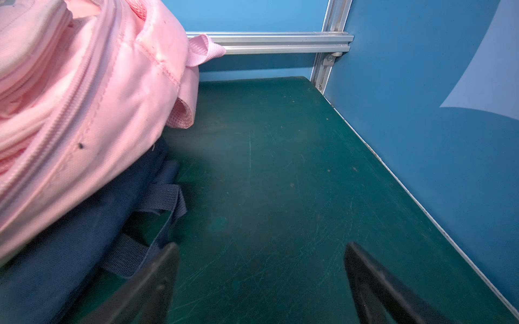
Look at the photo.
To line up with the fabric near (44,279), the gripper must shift left.
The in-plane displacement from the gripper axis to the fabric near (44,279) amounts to 137 mm left and 29 mm down.
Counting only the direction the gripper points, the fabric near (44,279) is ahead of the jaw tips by 7 mm.
